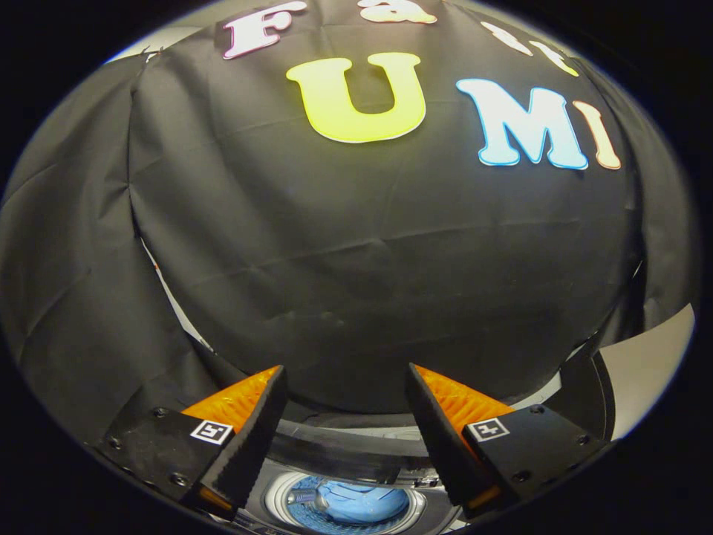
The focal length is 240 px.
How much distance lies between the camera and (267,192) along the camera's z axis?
51.5 centimetres

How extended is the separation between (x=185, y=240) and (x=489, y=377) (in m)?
1.140

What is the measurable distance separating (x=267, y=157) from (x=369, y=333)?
1.962ft

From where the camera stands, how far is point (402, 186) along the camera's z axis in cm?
53.7

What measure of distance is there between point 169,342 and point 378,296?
60.1cm

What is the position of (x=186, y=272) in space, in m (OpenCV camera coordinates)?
(-0.435, 0.009, 0.516)

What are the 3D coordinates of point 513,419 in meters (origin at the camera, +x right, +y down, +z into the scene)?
(0.062, 0.066, 0.060)

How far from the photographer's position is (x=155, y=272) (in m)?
0.472

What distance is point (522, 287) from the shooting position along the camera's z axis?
0.599 meters

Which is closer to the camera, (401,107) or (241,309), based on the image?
(401,107)

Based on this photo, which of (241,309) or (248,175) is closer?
(248,175)

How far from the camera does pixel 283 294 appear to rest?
0.620m

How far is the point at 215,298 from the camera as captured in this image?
57.1cm

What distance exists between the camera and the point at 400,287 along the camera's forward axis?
2.073 feet

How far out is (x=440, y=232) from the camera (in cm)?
57.2

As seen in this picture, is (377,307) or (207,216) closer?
(207,216)

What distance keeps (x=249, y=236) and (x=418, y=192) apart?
1.383 feet

